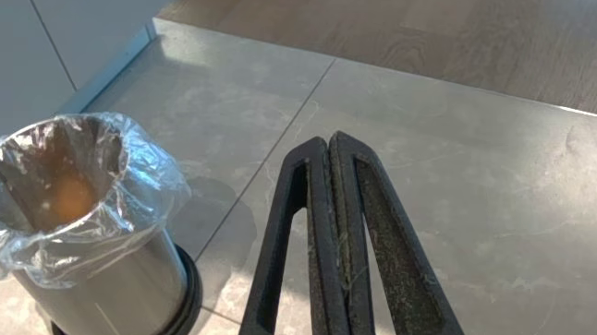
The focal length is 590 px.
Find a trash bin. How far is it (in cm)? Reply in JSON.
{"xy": [76, 192], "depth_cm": 77.5}
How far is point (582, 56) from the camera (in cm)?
110.1
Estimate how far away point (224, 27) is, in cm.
130.1
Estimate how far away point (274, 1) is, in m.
1.34
